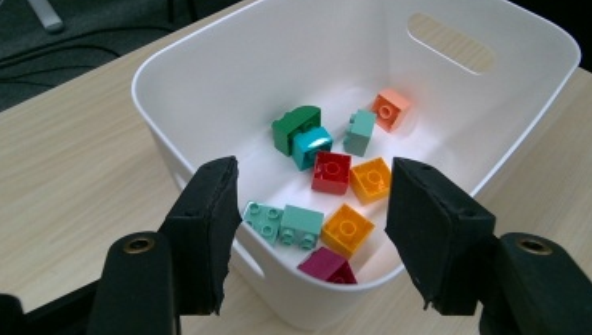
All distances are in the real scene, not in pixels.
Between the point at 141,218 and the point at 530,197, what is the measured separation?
0.366 metres

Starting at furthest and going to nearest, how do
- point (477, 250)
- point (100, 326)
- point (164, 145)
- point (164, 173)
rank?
point (164, 173), point (164, 145), point (477, 250), point (100, 326)

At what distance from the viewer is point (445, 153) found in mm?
355

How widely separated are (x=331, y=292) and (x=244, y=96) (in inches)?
7.71

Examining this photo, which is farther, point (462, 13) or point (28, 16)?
point (28, 16)

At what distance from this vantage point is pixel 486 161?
1.000ft

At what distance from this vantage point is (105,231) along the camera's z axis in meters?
0.294

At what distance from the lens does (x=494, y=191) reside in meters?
0.344

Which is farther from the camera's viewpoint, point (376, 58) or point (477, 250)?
point (376, 58)

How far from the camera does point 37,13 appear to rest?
1394 millimetres

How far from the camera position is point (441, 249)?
0.075 meters

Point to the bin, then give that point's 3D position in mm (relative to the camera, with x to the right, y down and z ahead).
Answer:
(347,290), at (20, 48, 135)

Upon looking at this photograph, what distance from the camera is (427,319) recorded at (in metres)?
0.273

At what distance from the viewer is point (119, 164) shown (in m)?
0.333

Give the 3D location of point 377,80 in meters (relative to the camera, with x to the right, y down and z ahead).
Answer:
(0.089, -0.095, 0.386)

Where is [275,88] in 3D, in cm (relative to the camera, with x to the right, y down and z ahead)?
(-1.9, -7.2, 31.7)

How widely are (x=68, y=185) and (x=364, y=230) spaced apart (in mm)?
273

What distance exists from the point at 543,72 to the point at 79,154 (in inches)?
16.00
